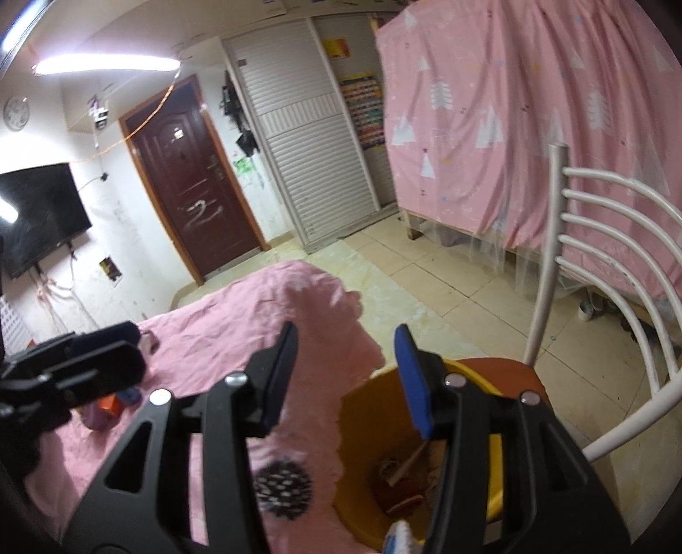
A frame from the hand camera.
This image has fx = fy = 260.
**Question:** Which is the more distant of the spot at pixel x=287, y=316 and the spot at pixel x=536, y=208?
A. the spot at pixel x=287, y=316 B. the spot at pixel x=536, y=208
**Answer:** B.

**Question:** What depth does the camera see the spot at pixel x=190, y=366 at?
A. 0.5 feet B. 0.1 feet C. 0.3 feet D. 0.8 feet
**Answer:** D.

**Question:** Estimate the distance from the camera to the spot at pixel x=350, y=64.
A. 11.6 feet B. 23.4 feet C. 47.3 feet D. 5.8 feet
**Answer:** D.

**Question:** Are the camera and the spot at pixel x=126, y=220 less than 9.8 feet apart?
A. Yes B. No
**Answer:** A.

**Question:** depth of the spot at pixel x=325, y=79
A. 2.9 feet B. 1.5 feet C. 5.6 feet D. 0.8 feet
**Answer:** C.

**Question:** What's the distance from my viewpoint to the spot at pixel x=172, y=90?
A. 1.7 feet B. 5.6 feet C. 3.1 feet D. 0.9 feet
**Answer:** B.

